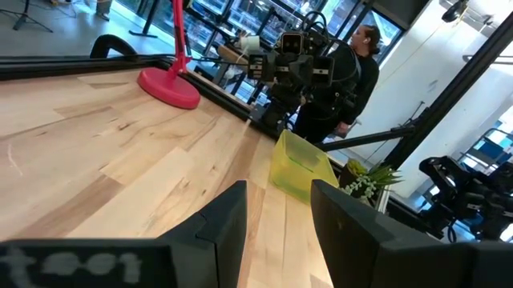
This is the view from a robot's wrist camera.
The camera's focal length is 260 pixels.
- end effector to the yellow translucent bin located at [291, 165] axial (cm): 35.5
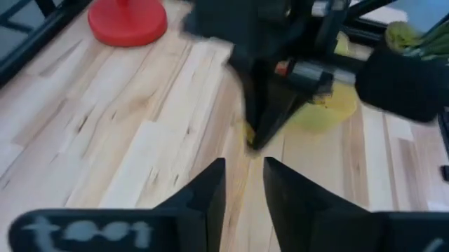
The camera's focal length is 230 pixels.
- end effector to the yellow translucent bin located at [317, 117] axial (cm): 23.3
